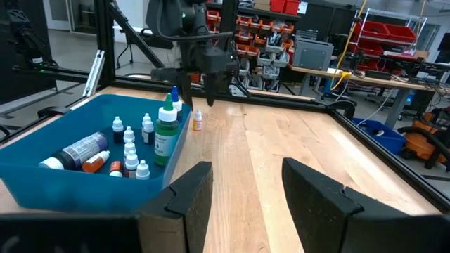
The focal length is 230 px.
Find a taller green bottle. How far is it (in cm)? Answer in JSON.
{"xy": [166, 131], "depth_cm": 34.8}
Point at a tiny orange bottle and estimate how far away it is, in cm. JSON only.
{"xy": [93, 164], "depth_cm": 31.9}
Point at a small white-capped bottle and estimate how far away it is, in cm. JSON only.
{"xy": [143, 172], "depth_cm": 28.6}
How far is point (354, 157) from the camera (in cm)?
49.1
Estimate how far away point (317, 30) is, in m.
3.530
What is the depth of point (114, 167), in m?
0.321
